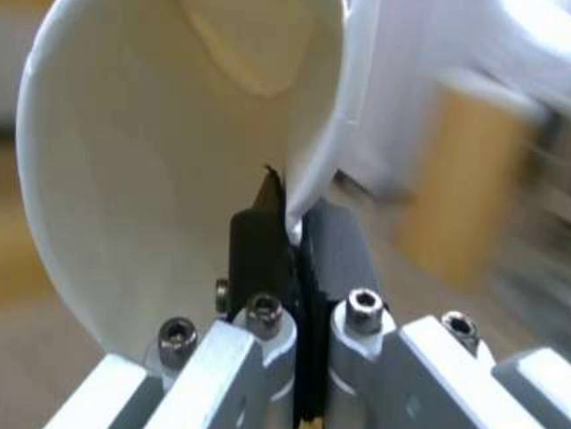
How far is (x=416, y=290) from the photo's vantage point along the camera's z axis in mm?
1186

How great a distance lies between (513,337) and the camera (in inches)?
44.14

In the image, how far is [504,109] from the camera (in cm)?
113.3

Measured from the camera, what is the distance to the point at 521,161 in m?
1.124

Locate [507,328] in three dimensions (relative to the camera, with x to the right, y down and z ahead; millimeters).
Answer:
(570, 219, 1152)

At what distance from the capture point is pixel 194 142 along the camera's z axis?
17.2 centimetres

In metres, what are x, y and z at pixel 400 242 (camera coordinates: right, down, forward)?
(0.355, 0.065, 1.358)

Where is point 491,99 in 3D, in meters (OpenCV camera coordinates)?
(0.538, -0.228, 1.158)

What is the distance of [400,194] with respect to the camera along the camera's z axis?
146.7cm

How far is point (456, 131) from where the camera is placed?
119.0cm

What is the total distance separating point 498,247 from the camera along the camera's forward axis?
1.177 m

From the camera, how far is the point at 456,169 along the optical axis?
121.5cm

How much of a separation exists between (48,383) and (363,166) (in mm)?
1169

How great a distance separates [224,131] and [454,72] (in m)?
1.437

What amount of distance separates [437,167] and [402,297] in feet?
1.041
